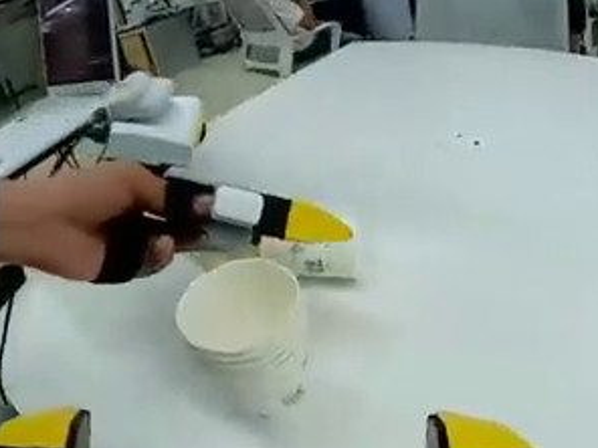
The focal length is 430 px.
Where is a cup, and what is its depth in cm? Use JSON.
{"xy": [241, 313], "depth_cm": 26.5}
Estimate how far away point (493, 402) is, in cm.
24.2
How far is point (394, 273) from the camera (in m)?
0.38
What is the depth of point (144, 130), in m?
0.29
